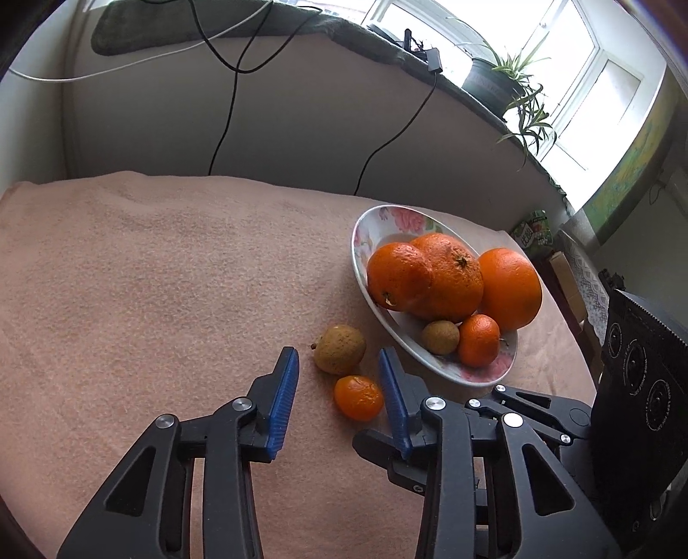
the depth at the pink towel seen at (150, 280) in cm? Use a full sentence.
The picture puts the pink towel seen at (150, 280) at a depth of 13.3 cm.
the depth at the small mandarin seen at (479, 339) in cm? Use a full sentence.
The picture puts the small mandarin seen at (479, 339) at a depth of 15.5 cm.
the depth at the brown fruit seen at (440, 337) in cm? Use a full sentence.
The picture puts the brown fruit seen at (440, 337) at a depth of 16.0 cm.
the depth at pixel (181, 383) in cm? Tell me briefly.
The picture puts pixel (181, 383) at a depth of 11.1 cm.
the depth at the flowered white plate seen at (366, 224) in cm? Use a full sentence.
The picture puts the flowered white plate seen at (366, 224) at a depth of 20.4 cm.
